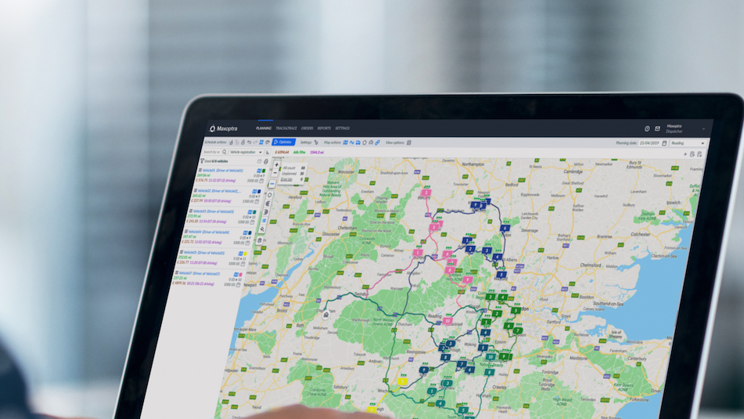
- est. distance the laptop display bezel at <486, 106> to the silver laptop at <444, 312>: 122 mm
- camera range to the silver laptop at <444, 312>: 716 mm
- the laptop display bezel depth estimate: 747 mm
